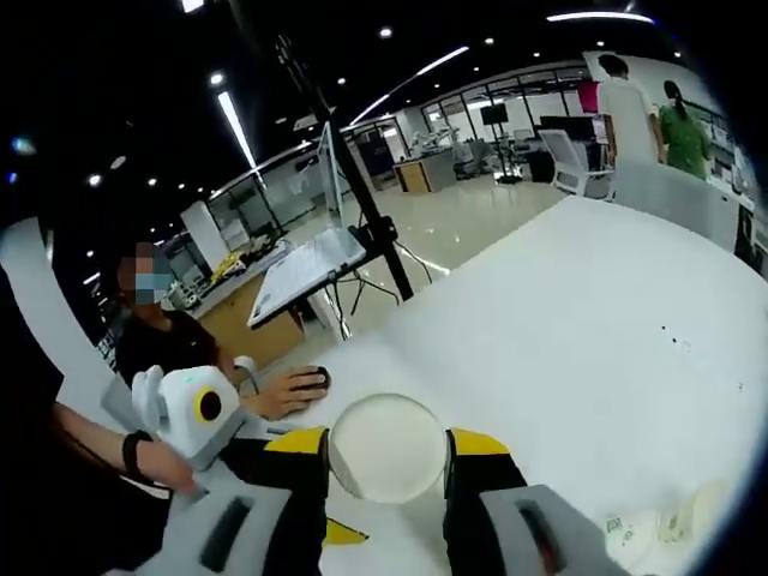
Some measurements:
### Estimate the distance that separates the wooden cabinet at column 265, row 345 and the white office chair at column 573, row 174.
2.661 metres

